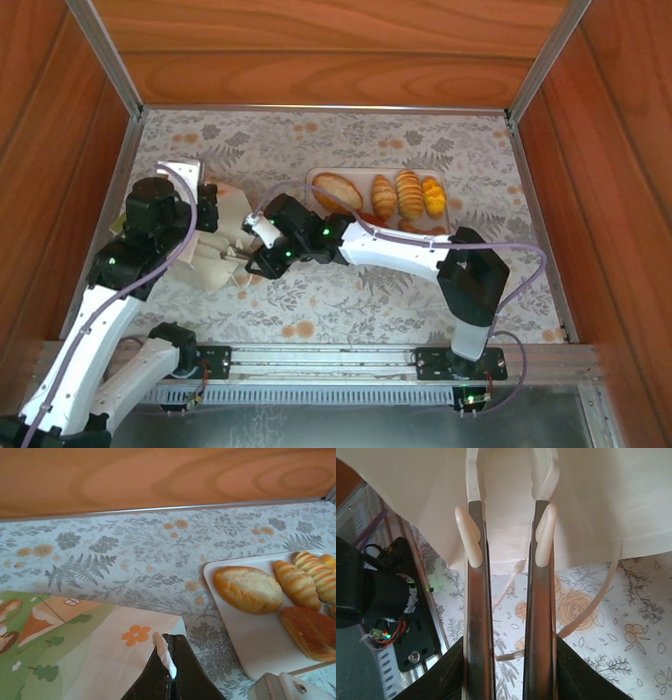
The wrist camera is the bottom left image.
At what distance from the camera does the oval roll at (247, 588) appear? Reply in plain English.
The camera is 40 cm from the oval roll at (247, 588).
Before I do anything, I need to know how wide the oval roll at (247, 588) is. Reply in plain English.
It's about 9 cm across.
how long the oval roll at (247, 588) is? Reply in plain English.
Roughly 14 cm at its longest.
